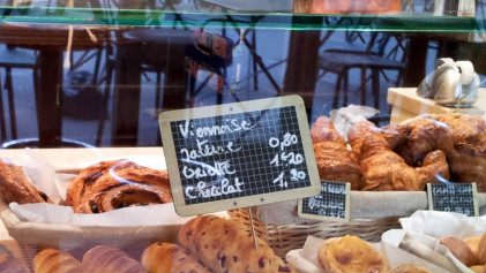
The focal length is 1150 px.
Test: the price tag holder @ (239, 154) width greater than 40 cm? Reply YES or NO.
NO
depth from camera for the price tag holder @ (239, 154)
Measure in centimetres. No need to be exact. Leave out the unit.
130
